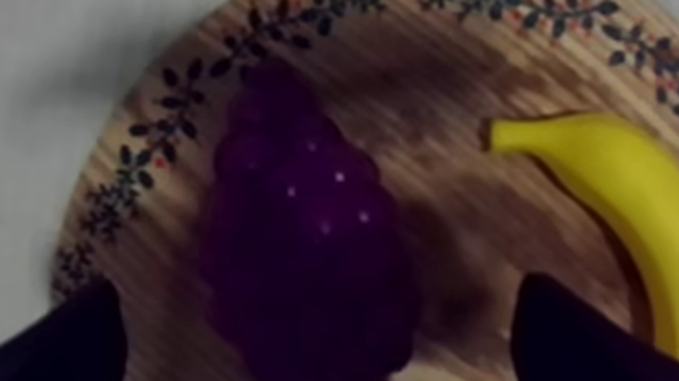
the spot at pixel x=403, y=335 depth value (inches) = 6.9
range the spot at pixel x=403, y=335 to the spot at pixel x=38, y=251 (inches) = 5.8
depth at the spot at pixel x=122, y=81 (inches) = 8.8
the spot at pixel x=211, y=223 camera depth (inches) = 7.2
camera range to the spot at pixel x=438, y=138 (inches) = 8.5
depth at the spot at pixel x=465, y=29 (inches) = 8.3
the spot at pixel x=59, y=148 z distance from camera (inches) = 8.9
